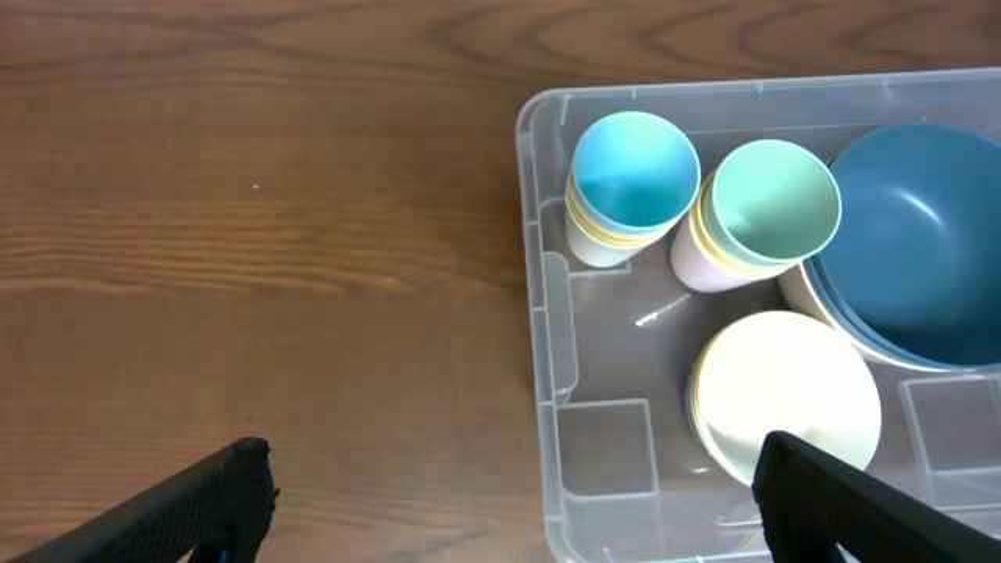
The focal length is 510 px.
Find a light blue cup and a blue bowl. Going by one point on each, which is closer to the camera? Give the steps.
Light blue cup: at (637, 172), depth ≈ 33.0 cm
Blue bowl: at (909, 265), depth ≈ 38.5 cm
Comparison: 33.0 < 38.5
Answer: light blue cup
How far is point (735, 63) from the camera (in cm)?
47.4
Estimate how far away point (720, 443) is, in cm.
34.3
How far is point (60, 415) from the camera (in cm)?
39.4
